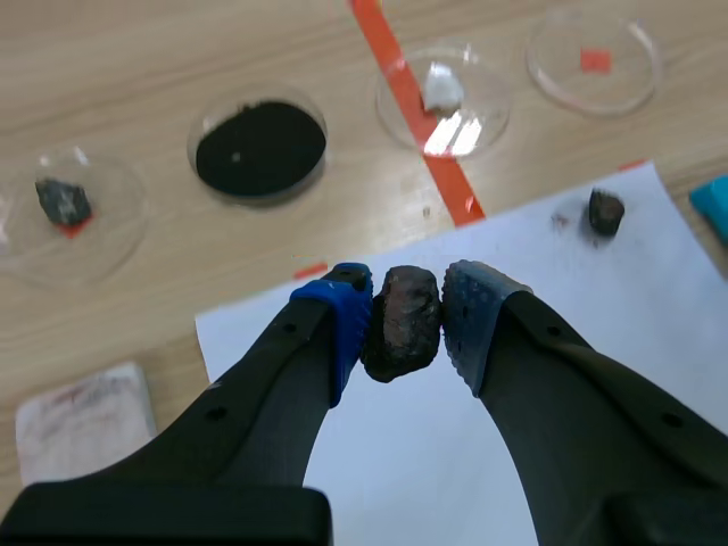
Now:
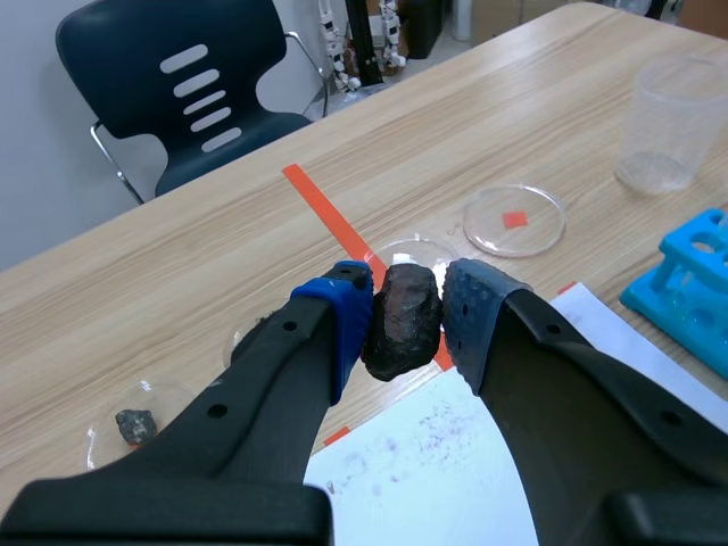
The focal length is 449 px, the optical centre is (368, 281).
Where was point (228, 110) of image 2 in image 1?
out of view
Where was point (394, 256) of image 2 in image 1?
[429, 69]
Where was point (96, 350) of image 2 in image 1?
[19, 94]
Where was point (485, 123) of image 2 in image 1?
out of view
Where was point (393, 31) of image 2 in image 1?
out of view
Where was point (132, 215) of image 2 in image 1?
out of view
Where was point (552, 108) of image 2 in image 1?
out of view
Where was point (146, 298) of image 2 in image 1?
[94, 41]
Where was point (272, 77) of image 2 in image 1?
out of view
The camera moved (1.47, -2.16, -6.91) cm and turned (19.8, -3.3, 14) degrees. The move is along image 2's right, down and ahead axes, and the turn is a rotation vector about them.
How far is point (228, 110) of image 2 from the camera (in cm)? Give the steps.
Same point in image 1: out of view, so can't triangulate
Depth by eye ≈ 109.0 cm
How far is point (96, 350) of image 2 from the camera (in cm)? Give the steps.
Same point in image 1: (19, 94)
Lens distortion: small
Corrected for the turn = (19, 94) rotated by (-19.8, 3.3, -14) degrees = (60, 339)
Parallax in x = 60 − 96 = -36 px
Pixels from centre = 60 − 368 = -308 px
Depth = (focal length × move right − pixels from centre × move ahead) / parallax = (449 × 1.47 − (-308) × (-6.91)) / (-36) = (660.03 − 2128.28) / (-36) = -1468.25 / (-36) = 40.8 cm
